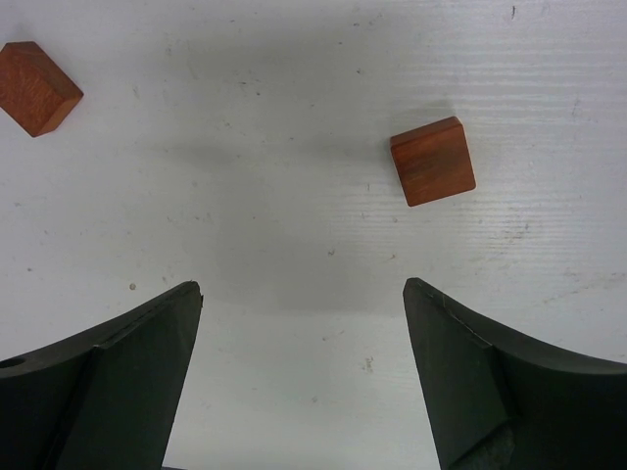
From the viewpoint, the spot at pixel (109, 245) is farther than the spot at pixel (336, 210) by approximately 32 millimeters.
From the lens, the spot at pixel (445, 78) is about 157 millimeters away.
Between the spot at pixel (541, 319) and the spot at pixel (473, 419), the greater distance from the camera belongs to the spot at pixel (541, 319).
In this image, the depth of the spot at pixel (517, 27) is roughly 145 millimeters.
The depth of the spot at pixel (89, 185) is 207 millimeters.
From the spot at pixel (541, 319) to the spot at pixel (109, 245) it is 248 millimeters.
